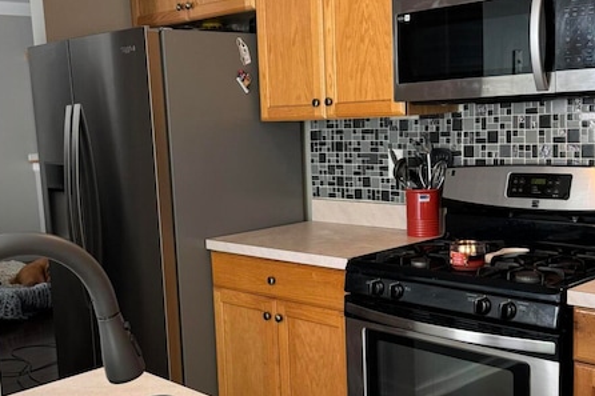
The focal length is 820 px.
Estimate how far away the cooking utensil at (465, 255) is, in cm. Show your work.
Edge pixels: (449, 255), (485, 255)
True size ~ 11.2 cm
Size in pixels = 485 - 449 = 36 px
Distance = focal length * true size / size in pixels = 820 * 11.2 / 36 = 255.1 cm
